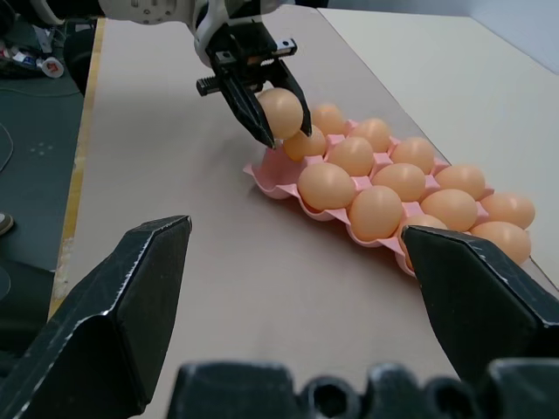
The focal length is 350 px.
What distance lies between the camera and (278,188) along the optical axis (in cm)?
28.4

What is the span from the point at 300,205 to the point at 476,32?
2.332 ft

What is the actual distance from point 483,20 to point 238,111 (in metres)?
0.739

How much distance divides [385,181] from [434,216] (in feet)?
0.158

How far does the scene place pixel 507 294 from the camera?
0.203 feet

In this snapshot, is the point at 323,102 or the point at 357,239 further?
the point at 323,102

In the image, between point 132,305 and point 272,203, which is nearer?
point 132,305

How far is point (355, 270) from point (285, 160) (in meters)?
0.117

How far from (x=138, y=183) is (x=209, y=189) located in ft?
0.206

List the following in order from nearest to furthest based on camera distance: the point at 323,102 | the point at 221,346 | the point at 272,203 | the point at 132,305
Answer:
the point at 132,305
the point at 221,346
the point at 272,203
the point at 323,102

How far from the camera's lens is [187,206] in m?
0.296

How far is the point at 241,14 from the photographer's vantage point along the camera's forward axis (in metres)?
0.282

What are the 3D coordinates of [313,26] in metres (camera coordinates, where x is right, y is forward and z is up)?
(0.069, 0.627, 0.330)

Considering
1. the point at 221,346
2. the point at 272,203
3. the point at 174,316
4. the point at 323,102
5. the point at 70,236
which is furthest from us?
the point at 323,102

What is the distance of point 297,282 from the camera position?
26.0cm

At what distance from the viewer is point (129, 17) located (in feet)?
1.005

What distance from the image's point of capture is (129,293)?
6.1cm

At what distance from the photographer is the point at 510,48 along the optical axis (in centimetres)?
69.2

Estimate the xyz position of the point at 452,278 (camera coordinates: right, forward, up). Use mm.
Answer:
(40, 78, -16)

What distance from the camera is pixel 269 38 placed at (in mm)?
290

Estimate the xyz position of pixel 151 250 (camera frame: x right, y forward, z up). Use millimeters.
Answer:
(-26, 71, -9)

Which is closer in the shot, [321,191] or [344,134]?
[321,191]

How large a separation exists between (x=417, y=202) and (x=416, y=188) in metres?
0.012
